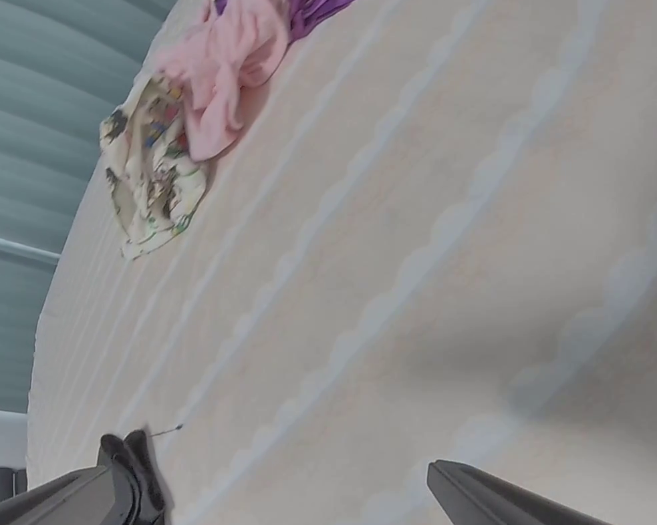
Estimate depth: the spot at pixel (465, 334). Reply in plain English.

In camera coordinates, the spot at pixel (465, 334) has a depth of 0.149 m.

Guess how far the spot at pixel (477, 277) is from the lens. Reply in plain English.

The spot at pixel (477, 277) is at a depth of 0.153 m.

Give me the range from the camera to the spot at pixel (317, 143). Reply in plain English.

The estimated depth of the spot at pixel (317, 143) from the camera is 0.254 m.

